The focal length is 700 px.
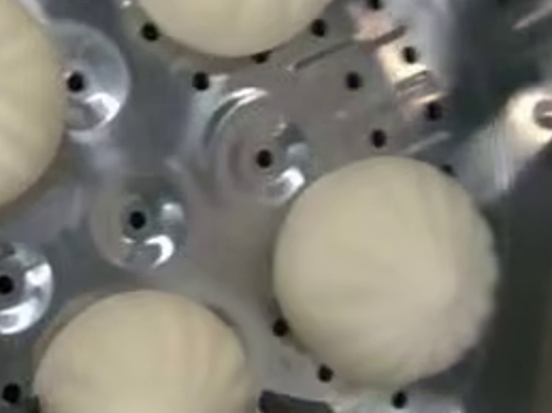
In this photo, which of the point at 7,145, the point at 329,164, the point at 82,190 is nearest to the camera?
the point at 7,145

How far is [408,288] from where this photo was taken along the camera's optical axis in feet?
0.751

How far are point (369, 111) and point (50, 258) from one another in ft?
0.411

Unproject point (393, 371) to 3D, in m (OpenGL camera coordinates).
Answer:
(0.036, -0.053, -0.235)

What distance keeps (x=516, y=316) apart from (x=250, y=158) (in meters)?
0.104

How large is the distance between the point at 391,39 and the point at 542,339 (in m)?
0.115

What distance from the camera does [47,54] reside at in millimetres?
209

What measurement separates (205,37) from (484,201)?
11.6 centimetres

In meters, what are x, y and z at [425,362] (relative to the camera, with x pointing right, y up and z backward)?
(0.046, -0.050, -0.235)

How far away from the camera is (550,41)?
9.91 inches

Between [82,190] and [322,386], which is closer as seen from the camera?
[82,190]

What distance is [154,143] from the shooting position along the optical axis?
0.243 m

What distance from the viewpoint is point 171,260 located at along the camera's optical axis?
0.243 m

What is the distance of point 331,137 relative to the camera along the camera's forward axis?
10.28 inches

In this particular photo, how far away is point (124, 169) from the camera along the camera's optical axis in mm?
239

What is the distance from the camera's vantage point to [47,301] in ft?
0.747

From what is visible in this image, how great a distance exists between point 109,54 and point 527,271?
0.524 feet

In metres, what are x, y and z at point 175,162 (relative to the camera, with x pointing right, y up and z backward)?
(-0.035, 0.015, -0.245)

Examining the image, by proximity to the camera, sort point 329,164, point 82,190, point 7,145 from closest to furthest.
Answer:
point 7,145, point 82,190, point 329,164

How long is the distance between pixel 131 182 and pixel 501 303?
0.134 metres

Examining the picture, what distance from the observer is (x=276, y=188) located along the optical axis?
0.255 m

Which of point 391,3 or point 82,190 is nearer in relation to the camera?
point 82,190

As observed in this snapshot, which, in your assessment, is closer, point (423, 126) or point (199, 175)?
point (199, 175)
